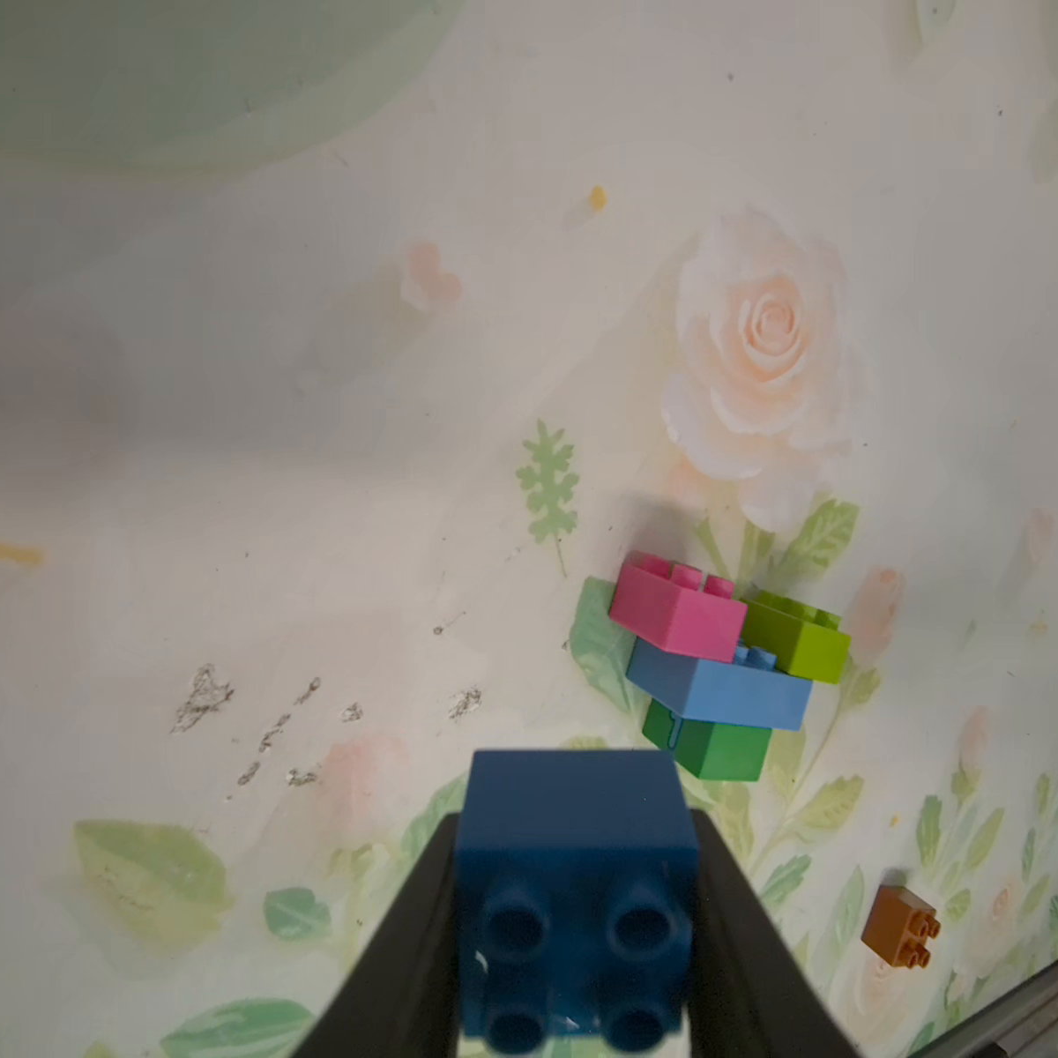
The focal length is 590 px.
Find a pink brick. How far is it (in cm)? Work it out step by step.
Position in the image: (682, 611)
Opposite edges: (616, 590), (741, 627)
Apparent size = sqrt((741 - 616)**2 + (627 - 590)**2) = 130 px
True size ~ 4.3 cm
Distance = focal length * true size / apparent size = 590 * 4.3 / 130 = 19.5 cm
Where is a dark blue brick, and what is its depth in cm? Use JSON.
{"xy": [577, 843], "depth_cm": 8.0}
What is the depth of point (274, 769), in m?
0.158
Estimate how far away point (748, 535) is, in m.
0.240
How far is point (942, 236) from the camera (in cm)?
28.2
